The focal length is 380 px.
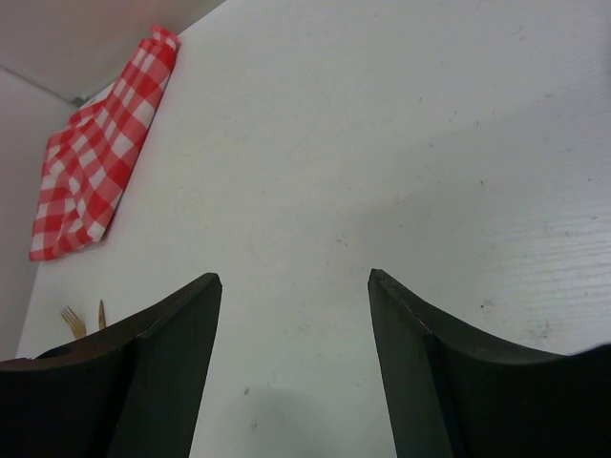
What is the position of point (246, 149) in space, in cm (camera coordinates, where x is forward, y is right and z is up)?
(39.2, -6.3, 8.6)

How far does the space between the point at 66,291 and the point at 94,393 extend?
603mm

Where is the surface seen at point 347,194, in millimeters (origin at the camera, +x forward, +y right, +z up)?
(302, 32, 30)

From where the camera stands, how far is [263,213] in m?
0.353

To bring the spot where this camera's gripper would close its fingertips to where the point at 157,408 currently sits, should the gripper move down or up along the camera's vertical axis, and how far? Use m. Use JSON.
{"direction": "down", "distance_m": 0.022}

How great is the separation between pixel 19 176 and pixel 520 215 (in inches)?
33.14

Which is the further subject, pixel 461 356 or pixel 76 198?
pixel 76 198

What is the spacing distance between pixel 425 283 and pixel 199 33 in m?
0.481

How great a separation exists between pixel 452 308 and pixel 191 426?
17.5cm

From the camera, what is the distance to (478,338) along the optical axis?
8.0cm

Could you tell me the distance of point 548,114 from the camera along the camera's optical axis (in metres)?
0.230

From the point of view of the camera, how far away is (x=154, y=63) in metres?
0.534

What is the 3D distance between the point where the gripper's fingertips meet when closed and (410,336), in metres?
0.066

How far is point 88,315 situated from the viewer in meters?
0.504

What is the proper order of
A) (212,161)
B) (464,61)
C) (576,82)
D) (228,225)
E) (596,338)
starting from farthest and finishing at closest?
(212,161) > (228,225) > (464,61) > (576,82) > (596,338)

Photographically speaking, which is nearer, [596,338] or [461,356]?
[461,356]

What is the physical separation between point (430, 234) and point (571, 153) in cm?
9.3

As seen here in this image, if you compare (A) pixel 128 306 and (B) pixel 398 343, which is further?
(A) pixel 128 306

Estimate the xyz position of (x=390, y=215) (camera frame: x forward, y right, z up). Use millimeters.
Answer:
(275, 61, 12)

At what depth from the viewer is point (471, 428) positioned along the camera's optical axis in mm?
61

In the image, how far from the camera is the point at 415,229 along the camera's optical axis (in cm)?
26.1

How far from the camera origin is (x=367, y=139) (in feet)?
1.001

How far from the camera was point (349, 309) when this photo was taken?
275 millimetres

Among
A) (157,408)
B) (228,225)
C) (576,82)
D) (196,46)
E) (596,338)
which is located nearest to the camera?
(157,408)

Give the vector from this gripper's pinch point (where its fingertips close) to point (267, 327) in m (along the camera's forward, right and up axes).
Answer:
(0.167, -0.028, -0.061)

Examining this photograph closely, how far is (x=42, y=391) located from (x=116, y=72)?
2.602ft

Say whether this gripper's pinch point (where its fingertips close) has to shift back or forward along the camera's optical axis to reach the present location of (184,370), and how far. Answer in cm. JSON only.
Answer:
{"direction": "back", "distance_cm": 4.3}
